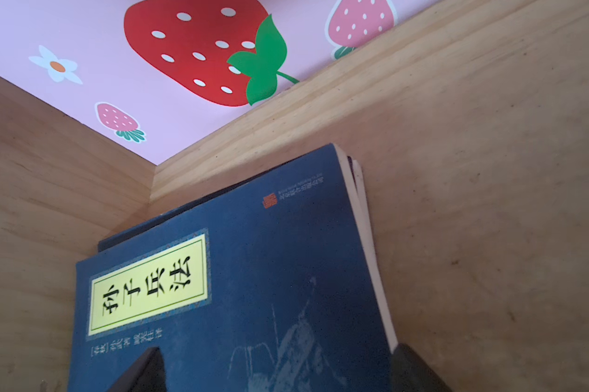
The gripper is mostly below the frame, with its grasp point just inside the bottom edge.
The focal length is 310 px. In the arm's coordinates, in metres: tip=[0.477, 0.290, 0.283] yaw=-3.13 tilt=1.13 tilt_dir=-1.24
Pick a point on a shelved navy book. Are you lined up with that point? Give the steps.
Shelved navy book: at (246, 292)
Spot straight below the gripper: (319, 373)
Offset right in the picture ≈ -0.032 m
Offset up in the picture ≈ 0.030 m
Picture right, in the arm's axes = (cos(yaw), sin(yaw)) = (cos(-3.13), sin(-3.13)) = (-1.000, -0.012)
Picture up, in the arm's axes = (-sin(yaw), cos(yaw)) = (0.012, -1.000)
Move = offset right · picture right + offset up · picture up = -0.032 · (-1.000, -0.012) + 0.030 · (0.012, -1.000) = (0.032, -0.030) m
Goal = tip + move = (0.477, 0.290) + (0.032, -0.030) = (0.509, 0.260) m
Length of the move = √(0.032² + (-0.030)²) = 0.044 m
Lined up (within 0.02 m)? 0.044 ≥ 0.02, so no
